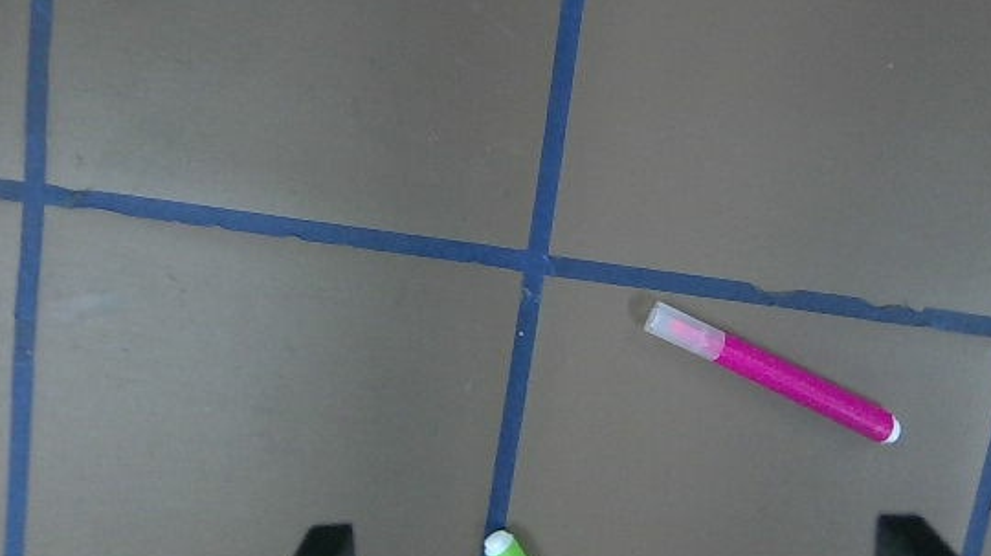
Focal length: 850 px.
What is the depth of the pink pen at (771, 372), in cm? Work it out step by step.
Physical size ≈ 13.5 cm
Edge pixels: (649, 314), (899, 433)
Size in the image = √((899 − 649)² + (433 − 314)²) = 277 px
Depth = focal length × physical size ÷ size in the image = 850 × 13.5 ÷ 277 = 41.4 cm
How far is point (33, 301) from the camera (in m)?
0.408
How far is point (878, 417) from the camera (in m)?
0.407
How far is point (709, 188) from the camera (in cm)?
39.8
